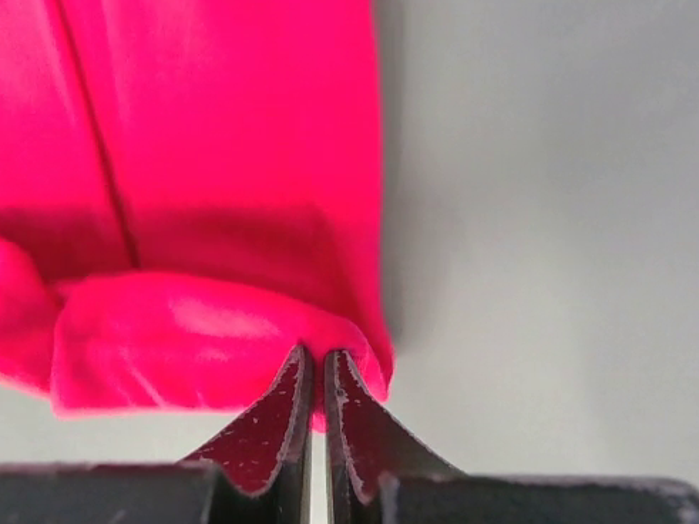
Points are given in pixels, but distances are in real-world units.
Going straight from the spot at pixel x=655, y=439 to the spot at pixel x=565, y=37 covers 14cm.
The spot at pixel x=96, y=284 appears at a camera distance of 18cm.
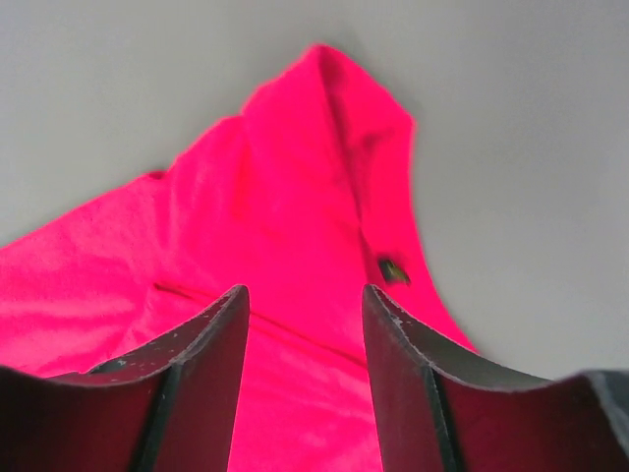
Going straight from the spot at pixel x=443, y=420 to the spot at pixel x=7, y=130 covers 35cm.
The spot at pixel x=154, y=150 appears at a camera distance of 25cm.
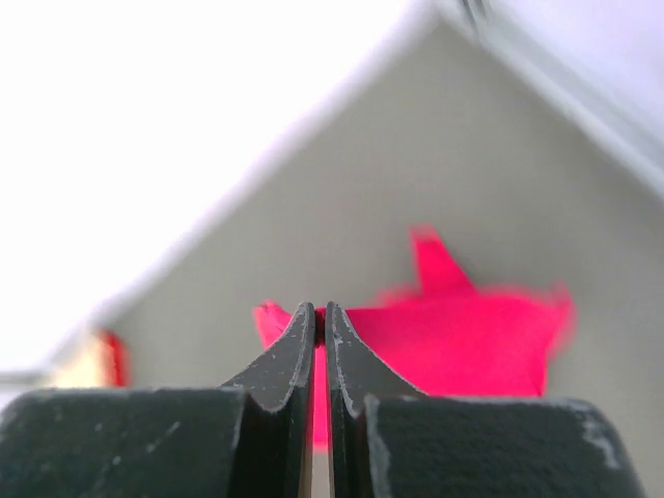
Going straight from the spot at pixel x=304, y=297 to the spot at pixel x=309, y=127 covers 30cm.
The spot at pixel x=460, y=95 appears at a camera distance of 62cm.
